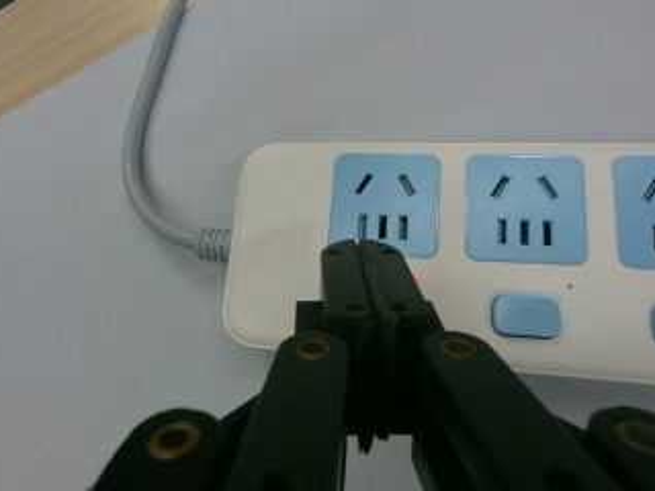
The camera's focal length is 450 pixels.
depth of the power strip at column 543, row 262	12.9 cm.
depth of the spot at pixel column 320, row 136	18.7 cm.
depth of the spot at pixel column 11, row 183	20.8 cm.
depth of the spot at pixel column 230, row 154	19.2 cm.
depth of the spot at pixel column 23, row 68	25.7 cm.
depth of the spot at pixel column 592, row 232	12.9 cm.
